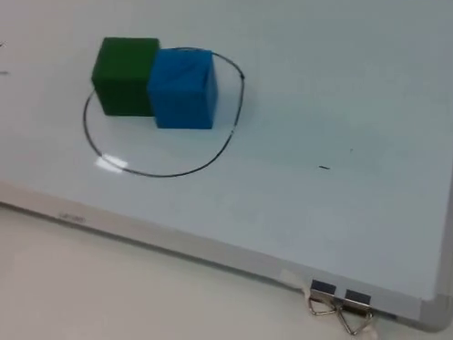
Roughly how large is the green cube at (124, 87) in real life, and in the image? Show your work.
Actual span ≈ 6.7 cm
Endpoints: (123, 115), (126, 38)
Span in the image = √((126 - 123)² + (115 - 38)²) = 77 px
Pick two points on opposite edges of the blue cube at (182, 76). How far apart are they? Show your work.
Actual span ≈ 6.7 cm
Endpoints: (182, 48), (182, 128)
Span in the image = 128 - 48 = 80 px
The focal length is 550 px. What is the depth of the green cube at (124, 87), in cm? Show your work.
Distance = focal length × actual span / span in the image = 550 × 6.7 / 77 = 47.9 cm
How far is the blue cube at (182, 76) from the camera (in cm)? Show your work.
Distance = focal length × actual span / span in the image = 550 × 6.7 / 80 = 46.1 cm
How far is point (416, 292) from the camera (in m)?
0.389
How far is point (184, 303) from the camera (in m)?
0.388
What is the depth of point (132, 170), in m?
0.457
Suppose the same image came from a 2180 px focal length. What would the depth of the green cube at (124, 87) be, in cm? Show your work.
Distance = focal length × actual span / span in the image = 2180 × 6.7 / 77 = 189.7 cm
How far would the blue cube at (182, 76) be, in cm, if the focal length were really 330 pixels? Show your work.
Distance = focal length × actual span / span in the image = 330 × 6.7 / 80 = 27.6 cm
